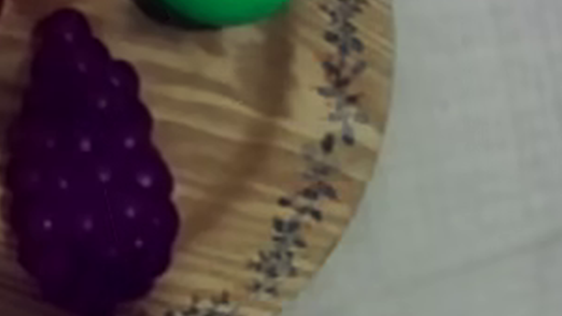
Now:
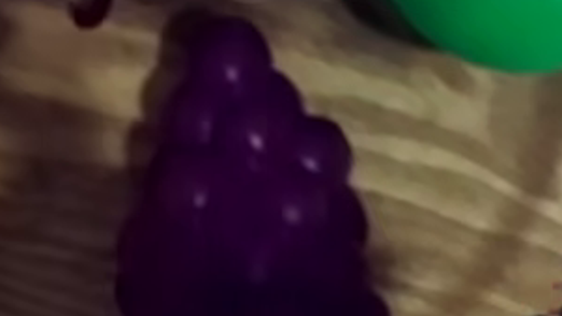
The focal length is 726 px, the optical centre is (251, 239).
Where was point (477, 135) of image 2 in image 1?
[228, 81]
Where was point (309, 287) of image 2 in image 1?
[114, 145]
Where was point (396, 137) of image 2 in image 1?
[176, 85]
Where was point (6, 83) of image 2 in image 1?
out of view
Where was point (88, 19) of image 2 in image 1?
out of view
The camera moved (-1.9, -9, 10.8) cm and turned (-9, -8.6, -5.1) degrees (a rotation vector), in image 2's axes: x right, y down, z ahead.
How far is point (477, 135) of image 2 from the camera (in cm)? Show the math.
Same point in image 1: (228, 81)
Lens distortion: too large to triangulate
Depth ~ 19.7 cm
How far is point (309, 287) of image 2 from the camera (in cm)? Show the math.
Same point in image 1: (114, 145)
Lens distortion: small
Without the rotation = (114, 145) rotated by (9, 8.6, 5.1) degrees = (236, 21)
Parallax in y = 21 - 287 = -266 px
Pixels from centre = 21 - 239 = -218 px
Depth = (focal length * move down - pixels from centre * move ahead) / parallax = (726 * (-9) - (-218) * 10.8) / (-266) = (-6534 - (-2354.4)) / (-266) = -4179.6 / (-266) = 15.7 cm
